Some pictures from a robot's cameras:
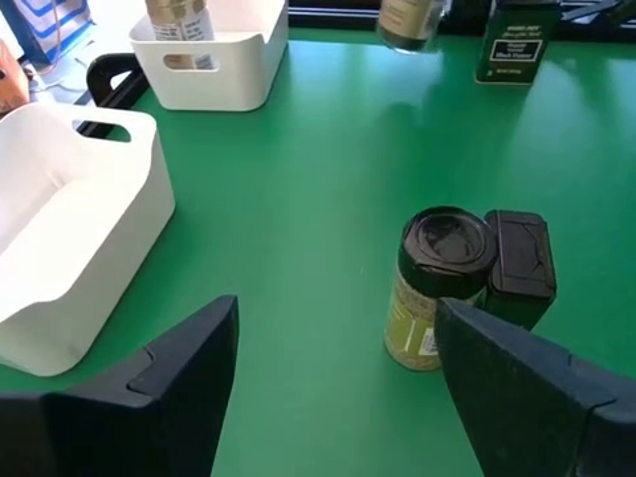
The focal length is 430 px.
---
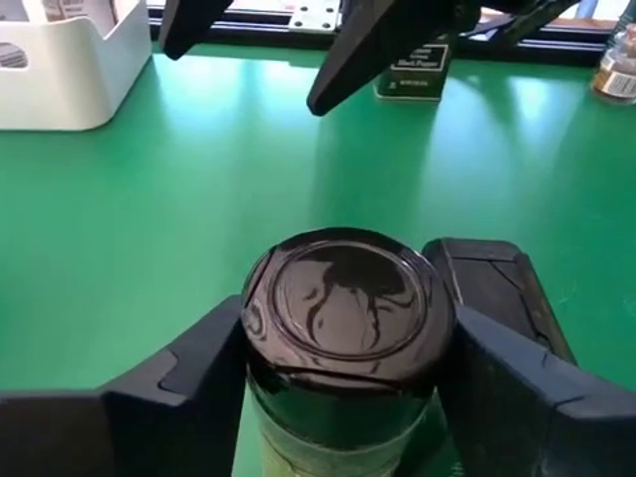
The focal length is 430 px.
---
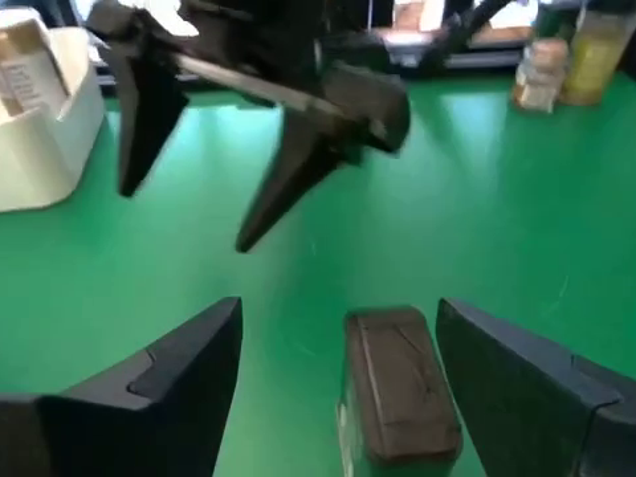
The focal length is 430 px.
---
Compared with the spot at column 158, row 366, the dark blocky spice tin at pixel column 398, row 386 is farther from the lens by 3.0 in.
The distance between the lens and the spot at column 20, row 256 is 11.8 in.
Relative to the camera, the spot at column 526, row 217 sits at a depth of 12.8 in.
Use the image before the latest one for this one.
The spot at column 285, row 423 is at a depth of 3.4 in.
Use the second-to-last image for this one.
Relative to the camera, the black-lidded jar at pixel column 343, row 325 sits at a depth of 3.3 in.
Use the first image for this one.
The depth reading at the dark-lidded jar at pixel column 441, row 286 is 7.8 in.
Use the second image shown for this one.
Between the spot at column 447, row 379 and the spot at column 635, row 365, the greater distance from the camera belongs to the spot at column 635, row 365.
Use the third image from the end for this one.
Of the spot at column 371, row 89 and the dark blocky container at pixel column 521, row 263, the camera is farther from the spot at column 371, row 89.
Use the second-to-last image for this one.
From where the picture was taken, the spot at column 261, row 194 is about 10.9 in away.
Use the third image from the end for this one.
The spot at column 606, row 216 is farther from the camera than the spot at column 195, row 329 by 10.4 in.
